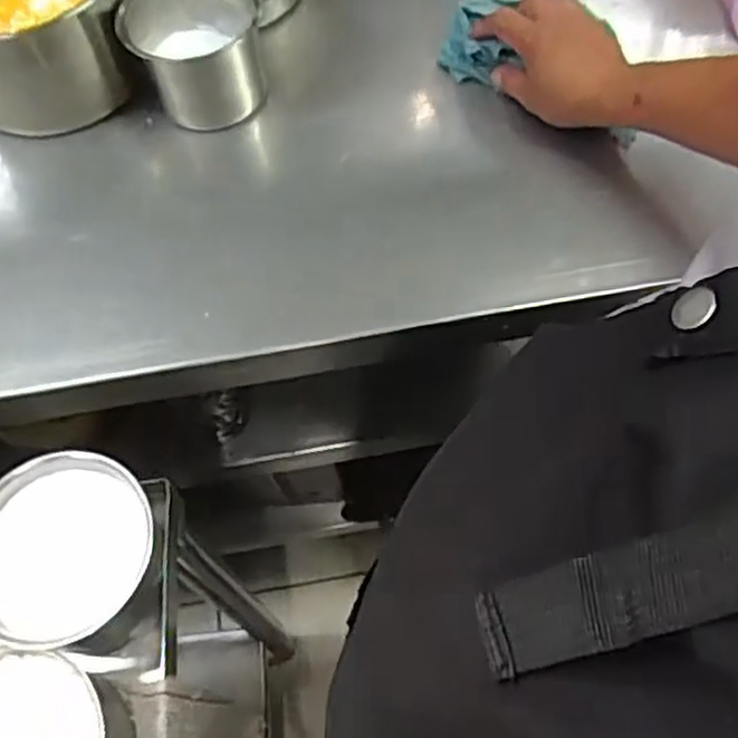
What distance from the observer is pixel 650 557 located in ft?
0.643

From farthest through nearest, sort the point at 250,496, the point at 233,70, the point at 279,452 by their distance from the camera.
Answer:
the point at 250,496, the point at 279,452, the point at 233,70

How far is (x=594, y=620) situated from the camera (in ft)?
0.669

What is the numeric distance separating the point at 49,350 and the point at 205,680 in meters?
0.625

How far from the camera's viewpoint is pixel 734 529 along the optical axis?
17.8 centimetres

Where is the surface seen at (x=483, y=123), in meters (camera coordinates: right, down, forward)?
(0.097, -0.210, 0.651)

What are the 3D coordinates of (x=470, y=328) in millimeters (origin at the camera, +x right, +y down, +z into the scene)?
(76, -32, 585)

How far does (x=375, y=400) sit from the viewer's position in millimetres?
874

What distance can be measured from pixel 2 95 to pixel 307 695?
1005mm

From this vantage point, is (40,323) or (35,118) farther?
(35,118)

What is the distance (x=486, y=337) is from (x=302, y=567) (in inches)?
34.01

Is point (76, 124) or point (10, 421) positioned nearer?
point (10, 421)

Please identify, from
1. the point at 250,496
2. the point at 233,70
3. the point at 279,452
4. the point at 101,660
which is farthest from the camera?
the point at 250,496

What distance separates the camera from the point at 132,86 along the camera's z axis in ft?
2.187

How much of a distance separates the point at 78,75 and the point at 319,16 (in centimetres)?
28.8

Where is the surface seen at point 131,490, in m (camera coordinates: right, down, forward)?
(-0.157, 0.078, 0.517)

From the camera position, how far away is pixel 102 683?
1.736ft

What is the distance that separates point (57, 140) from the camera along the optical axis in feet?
2.250

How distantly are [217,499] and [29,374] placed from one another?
575 mm

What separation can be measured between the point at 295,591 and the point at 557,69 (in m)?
1.000

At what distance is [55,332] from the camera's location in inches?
23.24

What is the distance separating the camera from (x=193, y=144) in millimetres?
675

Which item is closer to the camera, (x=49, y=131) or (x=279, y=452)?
(x=49, y=131)
